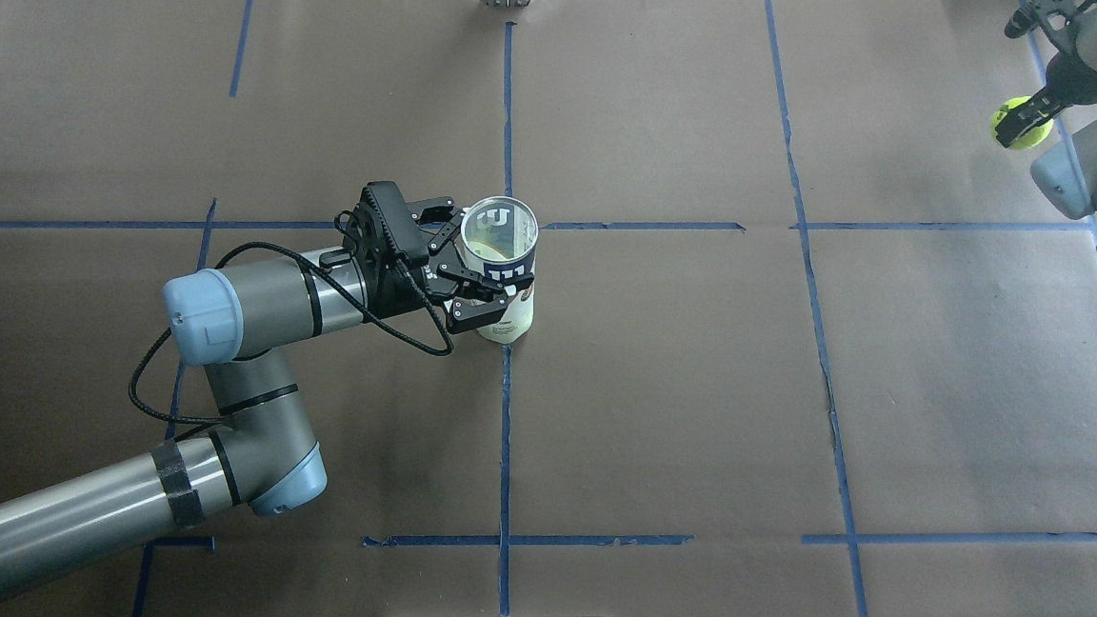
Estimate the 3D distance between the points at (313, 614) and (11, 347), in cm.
50.8
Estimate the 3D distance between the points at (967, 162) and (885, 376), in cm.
35.7
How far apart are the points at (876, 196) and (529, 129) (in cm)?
49.0
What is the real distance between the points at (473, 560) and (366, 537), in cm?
12.6
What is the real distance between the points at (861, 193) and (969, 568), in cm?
48.4
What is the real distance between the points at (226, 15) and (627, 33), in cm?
61.5
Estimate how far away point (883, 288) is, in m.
0.87
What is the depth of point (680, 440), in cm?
79.6
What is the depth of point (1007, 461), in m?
0.79
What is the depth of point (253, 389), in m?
0.62
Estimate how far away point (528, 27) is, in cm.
102.0
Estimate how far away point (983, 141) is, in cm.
94.5
